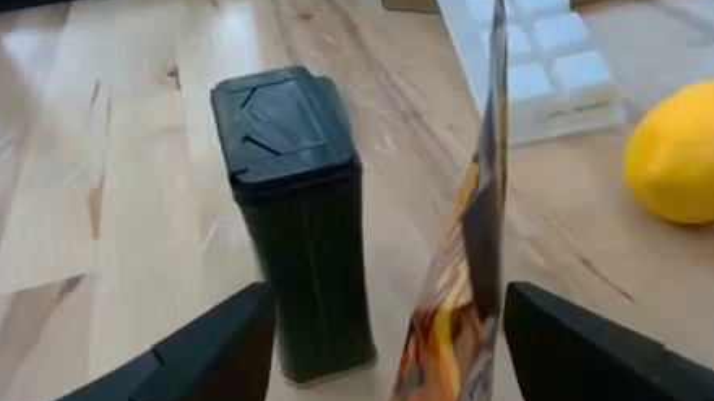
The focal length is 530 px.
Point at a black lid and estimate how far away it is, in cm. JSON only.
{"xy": [281, 122], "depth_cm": 13.6}
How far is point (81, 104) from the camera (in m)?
0.328
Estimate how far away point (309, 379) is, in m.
0.169
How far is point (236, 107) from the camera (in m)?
0.143
